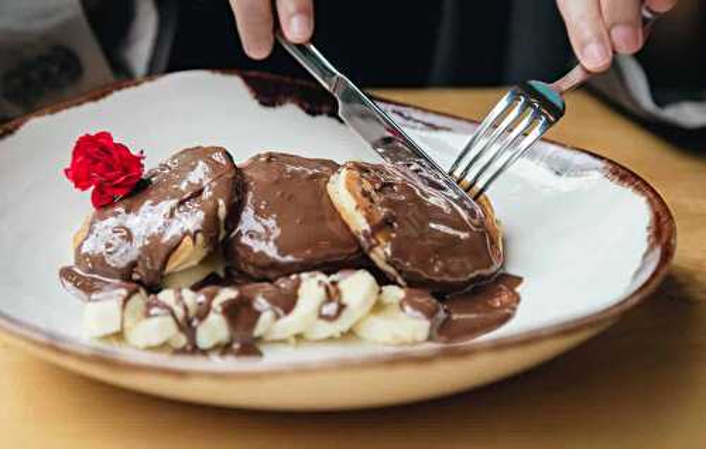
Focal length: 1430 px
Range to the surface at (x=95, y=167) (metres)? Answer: Roughly 0.637 metres
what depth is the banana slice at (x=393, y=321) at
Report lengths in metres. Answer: Roughly 0.568 metres
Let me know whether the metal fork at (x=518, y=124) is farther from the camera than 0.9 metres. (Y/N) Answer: N
